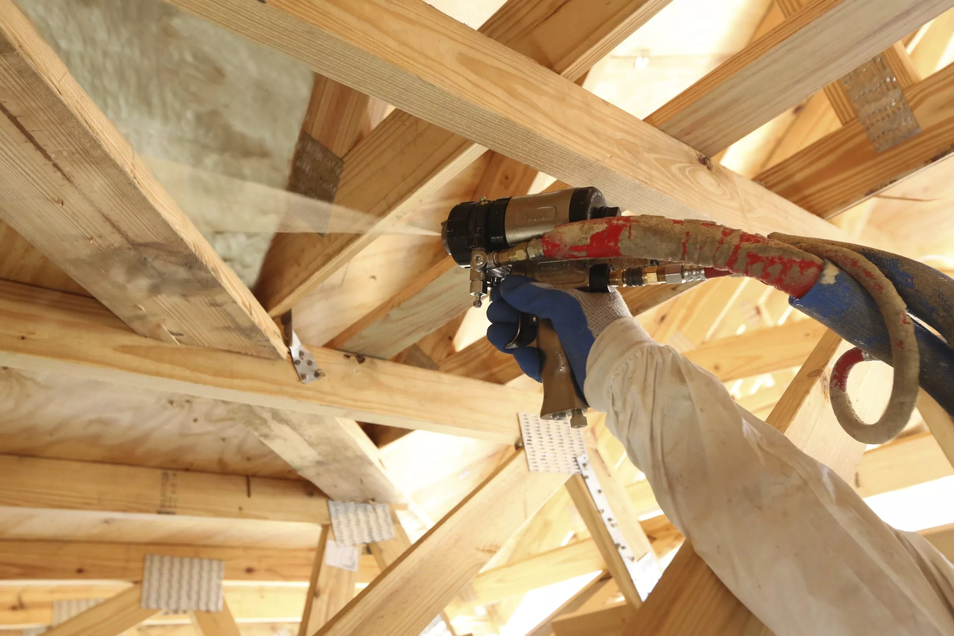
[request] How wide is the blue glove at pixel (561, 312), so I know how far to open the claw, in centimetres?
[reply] 9cm.
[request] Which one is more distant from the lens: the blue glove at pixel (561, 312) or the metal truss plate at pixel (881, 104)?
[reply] The metal truss plate.
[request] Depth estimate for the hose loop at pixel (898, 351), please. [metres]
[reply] 0.75m.
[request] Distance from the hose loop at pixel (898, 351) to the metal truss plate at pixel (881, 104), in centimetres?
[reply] 65cm.
